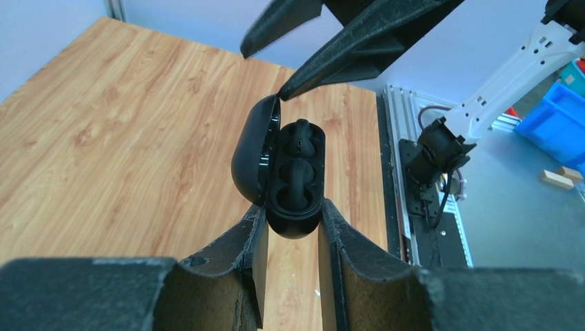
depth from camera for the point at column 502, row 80 About 45.3 centimetres.
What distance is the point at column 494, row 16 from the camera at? About 66.8 centimetres.
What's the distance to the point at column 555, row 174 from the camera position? About 74.1 centimetres.
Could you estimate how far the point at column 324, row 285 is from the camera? About 11.2 centimetres.
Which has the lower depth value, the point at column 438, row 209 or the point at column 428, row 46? The point at column 438, row 209.
